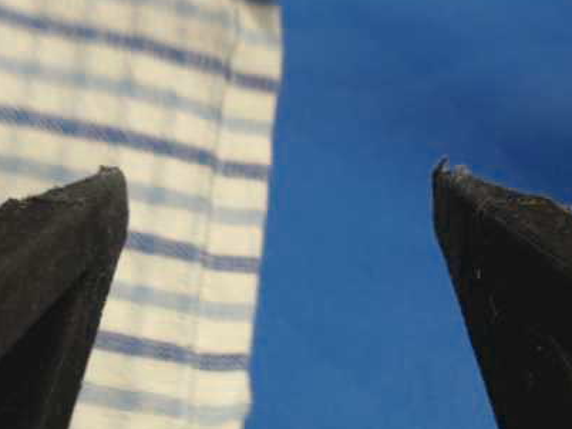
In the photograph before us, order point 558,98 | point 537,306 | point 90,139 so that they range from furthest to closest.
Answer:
point 558,98 → point 90,139 → point 537,306

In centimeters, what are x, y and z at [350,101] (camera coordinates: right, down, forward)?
(2.1, -3.6, 29.0)

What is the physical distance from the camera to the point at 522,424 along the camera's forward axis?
0.130m

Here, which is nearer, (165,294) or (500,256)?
(500,256)

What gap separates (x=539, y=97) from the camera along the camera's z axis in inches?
12.44

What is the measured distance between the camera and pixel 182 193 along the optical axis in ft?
0.868

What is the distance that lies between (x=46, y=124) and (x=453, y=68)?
0.449 ft

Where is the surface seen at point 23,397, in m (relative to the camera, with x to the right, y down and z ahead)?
(-0.035, 0.024, 0.120)

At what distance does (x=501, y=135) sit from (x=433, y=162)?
2.9 centimetres

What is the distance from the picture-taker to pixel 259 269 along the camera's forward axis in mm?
269

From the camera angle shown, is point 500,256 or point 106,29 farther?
point 106,29

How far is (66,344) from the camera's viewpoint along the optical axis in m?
0.129

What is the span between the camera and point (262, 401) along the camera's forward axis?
0.860ft

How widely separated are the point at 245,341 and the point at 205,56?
0.087 meters

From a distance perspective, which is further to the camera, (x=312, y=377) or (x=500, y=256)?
(x=312, y=377)

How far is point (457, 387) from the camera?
285mm

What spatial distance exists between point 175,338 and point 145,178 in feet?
0.153

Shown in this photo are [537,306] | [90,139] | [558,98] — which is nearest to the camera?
[537,306]

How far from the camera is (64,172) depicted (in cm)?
25.3

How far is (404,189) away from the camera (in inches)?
11.46

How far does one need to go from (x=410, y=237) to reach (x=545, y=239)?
178 mm

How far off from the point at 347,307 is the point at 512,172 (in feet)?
0.253

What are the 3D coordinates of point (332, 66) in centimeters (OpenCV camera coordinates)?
(1.5, -4.8, 29.0)
